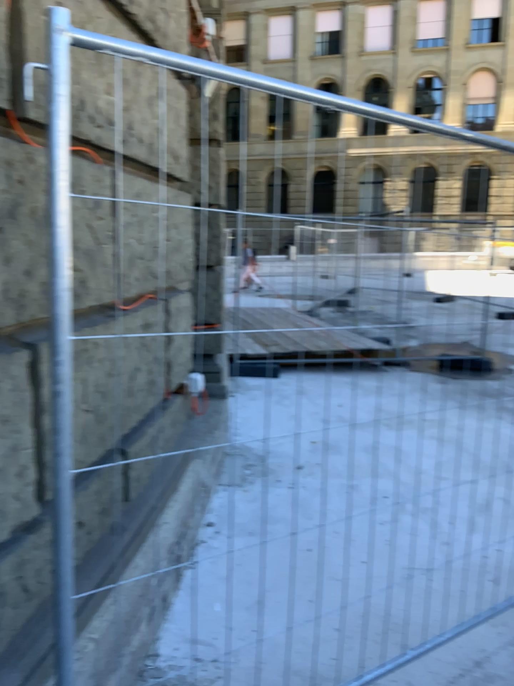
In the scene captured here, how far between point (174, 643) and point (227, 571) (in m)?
0.56

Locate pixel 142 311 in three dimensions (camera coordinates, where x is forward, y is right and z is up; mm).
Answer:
(2365, -476, 123)

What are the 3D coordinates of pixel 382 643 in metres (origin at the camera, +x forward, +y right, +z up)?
(2.47, 0.54, -1.29)

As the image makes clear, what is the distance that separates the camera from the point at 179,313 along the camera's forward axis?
2900 mm

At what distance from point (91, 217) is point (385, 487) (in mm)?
2896

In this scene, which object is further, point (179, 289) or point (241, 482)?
point (241, 482)

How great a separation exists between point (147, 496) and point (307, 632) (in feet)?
3.02

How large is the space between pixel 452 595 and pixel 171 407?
1647mm

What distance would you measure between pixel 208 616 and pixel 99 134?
2045mm

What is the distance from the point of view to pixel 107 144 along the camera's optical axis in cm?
192

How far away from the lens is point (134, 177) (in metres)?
2.25

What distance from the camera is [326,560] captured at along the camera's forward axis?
121 inches

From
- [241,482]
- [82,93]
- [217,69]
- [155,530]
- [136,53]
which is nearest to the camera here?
[136,53]

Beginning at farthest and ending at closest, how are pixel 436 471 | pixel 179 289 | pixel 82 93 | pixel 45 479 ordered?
pixel 436 471 > pixel 179 289 > pixel 82 93 > pixel 45 479

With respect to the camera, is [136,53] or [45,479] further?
[45,479]

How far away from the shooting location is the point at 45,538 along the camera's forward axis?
1604 mm

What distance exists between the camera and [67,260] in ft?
3.87

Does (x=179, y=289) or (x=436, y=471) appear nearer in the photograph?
(x=179, y=289)

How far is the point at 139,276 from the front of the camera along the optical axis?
2.29 m

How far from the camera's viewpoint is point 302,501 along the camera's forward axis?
3725mm

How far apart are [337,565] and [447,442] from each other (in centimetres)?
208

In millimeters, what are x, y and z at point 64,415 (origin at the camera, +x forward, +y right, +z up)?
(1197, -402, -154)

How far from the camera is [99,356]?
1901 millimetres
